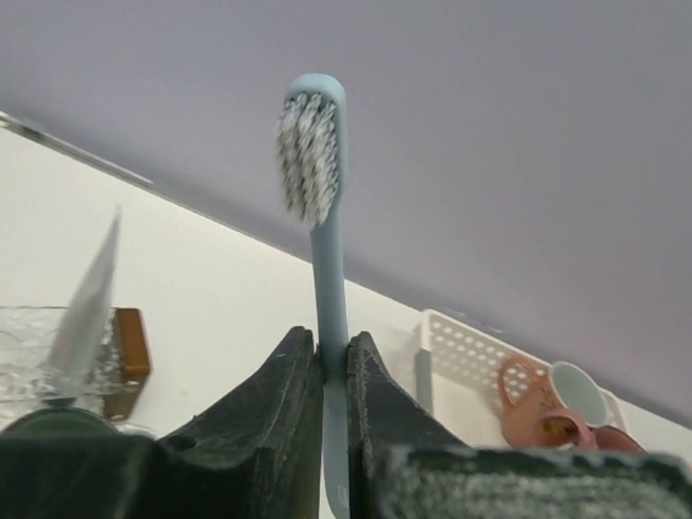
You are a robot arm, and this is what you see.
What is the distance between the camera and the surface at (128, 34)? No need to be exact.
22 inches

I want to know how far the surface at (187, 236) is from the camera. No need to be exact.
25 inches

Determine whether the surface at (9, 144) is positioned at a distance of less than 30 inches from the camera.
Yes

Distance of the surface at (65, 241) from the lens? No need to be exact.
21 inches

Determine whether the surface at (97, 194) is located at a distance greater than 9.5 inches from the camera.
Yes

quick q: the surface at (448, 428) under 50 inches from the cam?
Yes

